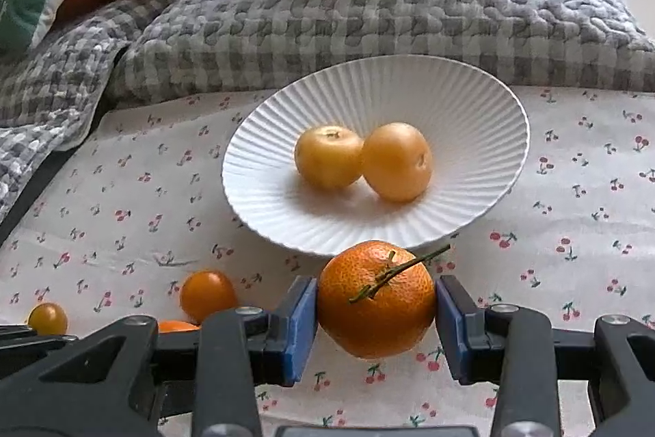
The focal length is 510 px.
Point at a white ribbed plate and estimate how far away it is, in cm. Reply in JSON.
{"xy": [472, 123], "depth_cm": 36.3}
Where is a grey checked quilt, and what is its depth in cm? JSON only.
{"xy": [544, 18], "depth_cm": 42.5}
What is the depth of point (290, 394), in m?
0.26
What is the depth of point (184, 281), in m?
0.33
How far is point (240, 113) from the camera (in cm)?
46.0
